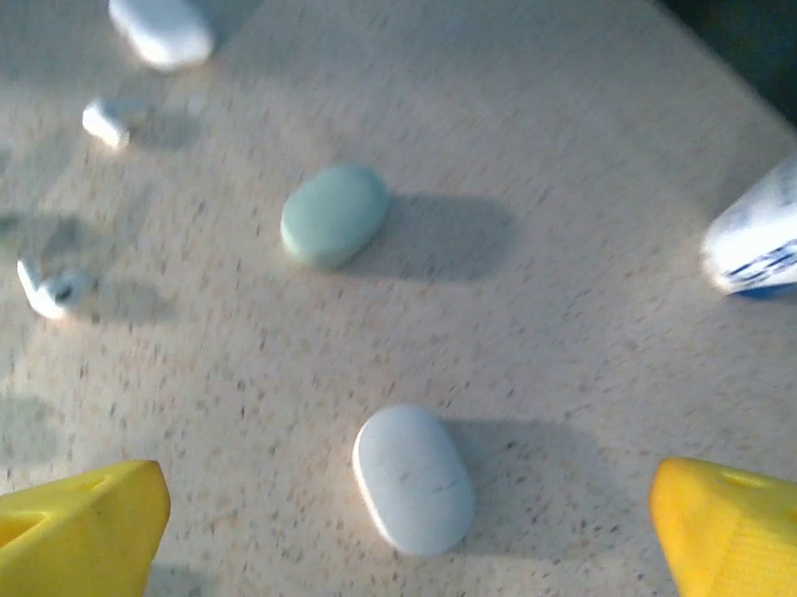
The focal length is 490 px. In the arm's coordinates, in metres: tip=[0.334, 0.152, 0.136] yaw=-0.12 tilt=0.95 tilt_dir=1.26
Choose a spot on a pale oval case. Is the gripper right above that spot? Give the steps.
Pale oval case: at (411, 473)
Going straight down, the gripper lands at: (332, 519)
Error right in the image ~ 0.027 m
Error up in the image ~ 0.015 m
Image right, in the arm's axes = (cos(yaw), sin(yaw)) = (cos(-0.12), sin(-0.12)) = (0.993, -0.120)
Image up, in the arm's axes = (-sin(yaw), cos(yaw)) = (0.120, 0.993)
Move = error right * image right + error up * image up = 0.027 * (0.993, -0.120) + 0.015 * (0.120, 0.993) = (0.029, 0.012) m
New position = tip + move = (0.334, 0.152) + (0.029, 0.012) = (0.363, 0.164) m
Distance to move = sqrt(0.029**2 + 0.012**2) = 0.031 m
Lined up (within 0.02 m)? 0.031 >= 0.02, so no
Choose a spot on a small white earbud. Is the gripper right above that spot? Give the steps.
Small white earbud: at (54, 297)
Going straight down, the gripper lands at: (332, 519)
Error right in the image ~ -0.122 m
Error up in the image ~ 0.083 m
Image right, in the arm's axes = (cos(yaw), sin(yaw)) = (cos(-0.12), sin(-0.12)) = (0.993, -0.120)
Image up, in the arm's axes = (-sin(yaw), cos(yaw)) = (0.120, 0.993)
Move = error right * image right + error up * image up = -0.122 * (0.993, -0.120) + 0.083 * (0.120, 0.993) = (-0.111, 0.097) m
New position = tip + move = (0.334, 0.152) + (-0.111, 0.097) = (0.223, 0.249) m
Distance to move = sqrt((-0.111)**2 + 0.097**2) = 0.147 m
Lined up (within 0.02 m)? 0.147 >= 0.02, so no
